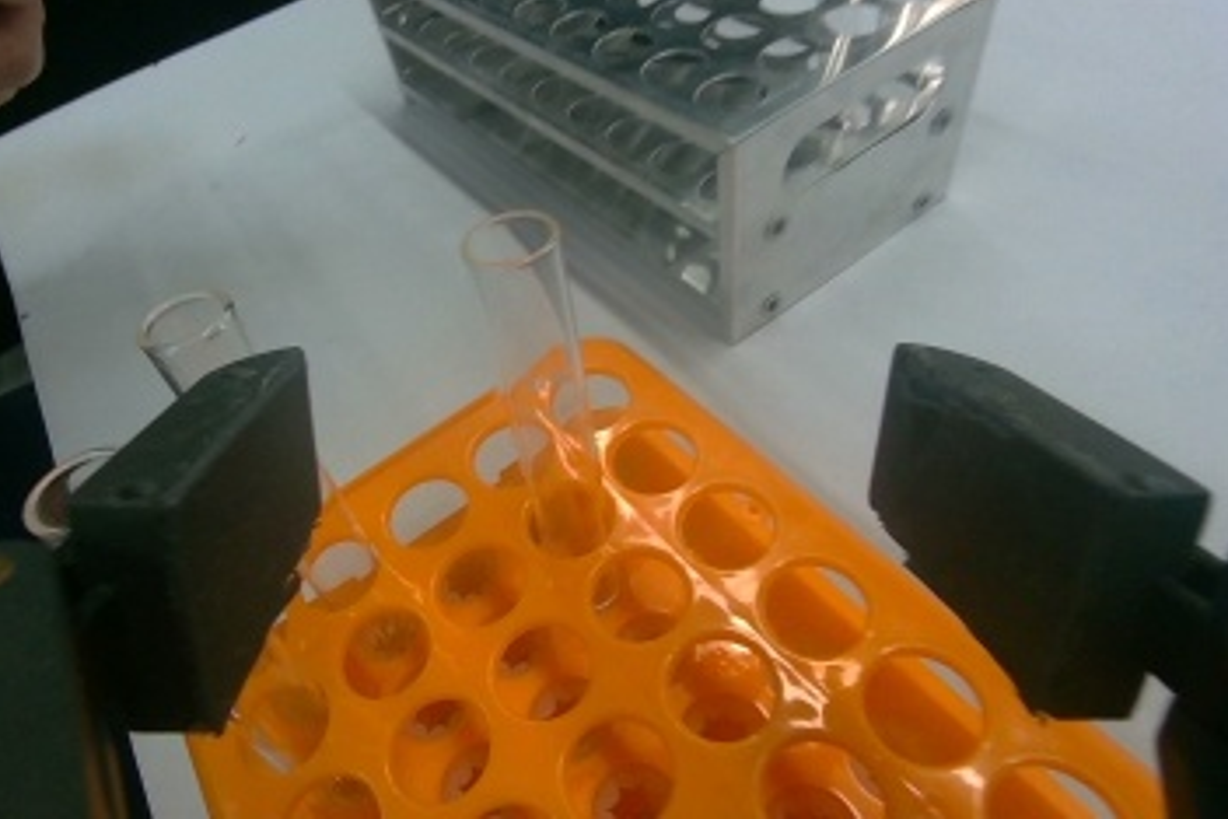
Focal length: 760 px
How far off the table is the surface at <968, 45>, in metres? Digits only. 0.059
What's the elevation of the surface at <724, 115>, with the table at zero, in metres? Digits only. 0.073
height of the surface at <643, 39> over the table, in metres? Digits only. 0.072
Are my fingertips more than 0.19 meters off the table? Nope.
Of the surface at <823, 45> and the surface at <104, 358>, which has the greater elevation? surface at <823, 45>
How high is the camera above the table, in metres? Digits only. 0.183
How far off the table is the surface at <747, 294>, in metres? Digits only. 0.018
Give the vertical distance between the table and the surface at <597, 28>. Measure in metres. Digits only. 0.072
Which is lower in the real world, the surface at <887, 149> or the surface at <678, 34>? surface at <887, 149>
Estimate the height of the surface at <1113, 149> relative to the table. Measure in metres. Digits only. 0.000
